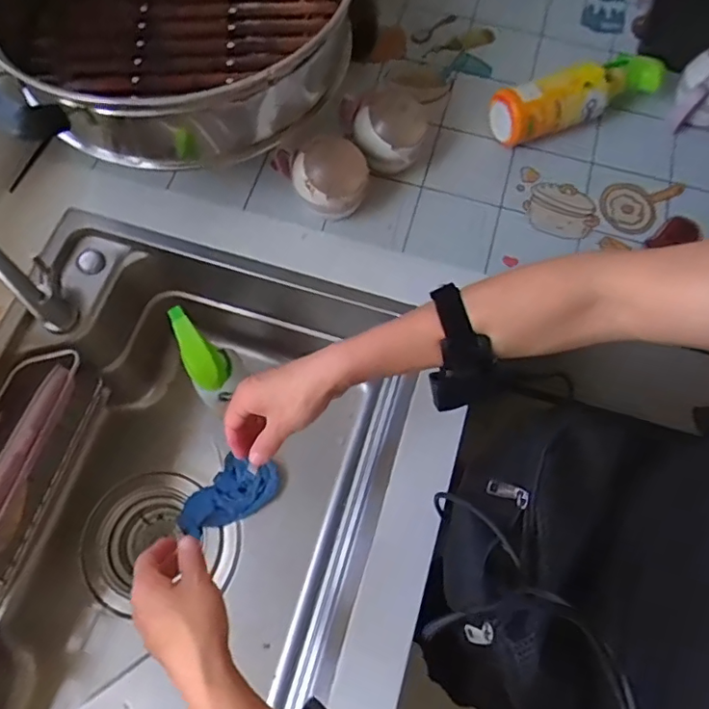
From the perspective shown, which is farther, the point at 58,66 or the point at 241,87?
the point at 58,66

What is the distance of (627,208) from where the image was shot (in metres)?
0.67

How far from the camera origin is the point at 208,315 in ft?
2.49

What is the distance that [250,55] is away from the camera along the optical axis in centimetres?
60.5

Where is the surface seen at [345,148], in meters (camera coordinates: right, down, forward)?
(-0.010, -0.228, 0.608)

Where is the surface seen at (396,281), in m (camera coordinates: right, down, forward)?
(0.050, -0.086, 0.650)

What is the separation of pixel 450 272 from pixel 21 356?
0.49m

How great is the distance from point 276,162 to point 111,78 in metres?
0.20

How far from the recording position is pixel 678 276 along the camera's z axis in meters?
0.33

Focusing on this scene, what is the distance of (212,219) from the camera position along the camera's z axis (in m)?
0.69

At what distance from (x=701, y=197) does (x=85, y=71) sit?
2.446 ft

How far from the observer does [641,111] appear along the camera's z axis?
70.9 cm

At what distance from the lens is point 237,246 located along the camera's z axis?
69.4cm

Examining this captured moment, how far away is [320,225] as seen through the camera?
2.139 feet

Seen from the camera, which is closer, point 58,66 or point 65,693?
point 58,66

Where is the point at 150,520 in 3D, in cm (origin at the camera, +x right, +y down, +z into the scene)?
(-29.2, 23.9, 78.7)

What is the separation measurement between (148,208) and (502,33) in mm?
539

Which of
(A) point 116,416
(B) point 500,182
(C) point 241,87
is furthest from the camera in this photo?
(A) point 116,416

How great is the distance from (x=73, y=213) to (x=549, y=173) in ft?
1.92

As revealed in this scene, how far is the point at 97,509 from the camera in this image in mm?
744

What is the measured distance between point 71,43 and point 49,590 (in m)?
0.70

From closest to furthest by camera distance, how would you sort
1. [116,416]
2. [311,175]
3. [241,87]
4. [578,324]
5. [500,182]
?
1. [578,324]
2. [241,87]
3. [311,175]
4. [500,182]
5. [116,416]

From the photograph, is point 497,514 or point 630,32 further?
point 630,32
